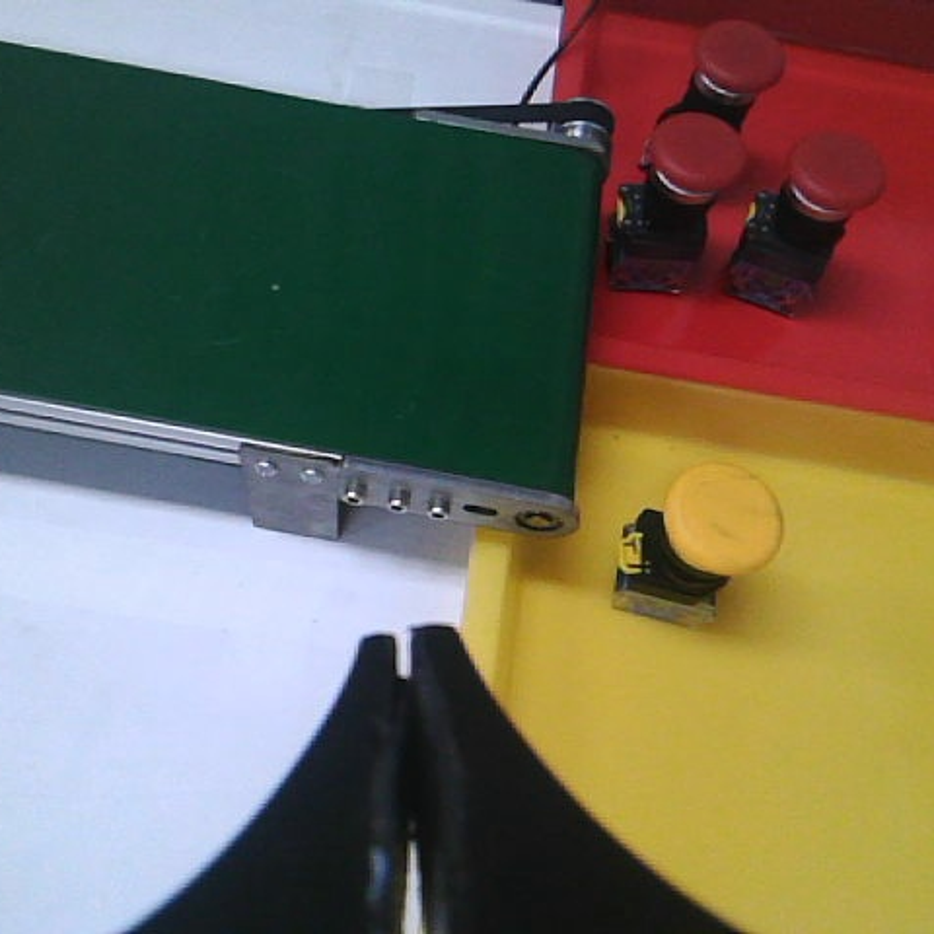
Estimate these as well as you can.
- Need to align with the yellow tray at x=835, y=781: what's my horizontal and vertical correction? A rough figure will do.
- 6in to the right; 6in down
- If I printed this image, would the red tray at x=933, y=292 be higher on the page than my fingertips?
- yep
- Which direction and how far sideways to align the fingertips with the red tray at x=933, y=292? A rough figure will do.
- 9in to the right
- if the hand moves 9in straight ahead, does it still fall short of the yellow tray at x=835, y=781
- nope
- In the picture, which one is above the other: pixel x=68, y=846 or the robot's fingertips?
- the robot's fingertips
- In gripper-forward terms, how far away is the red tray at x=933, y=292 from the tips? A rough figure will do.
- 13in
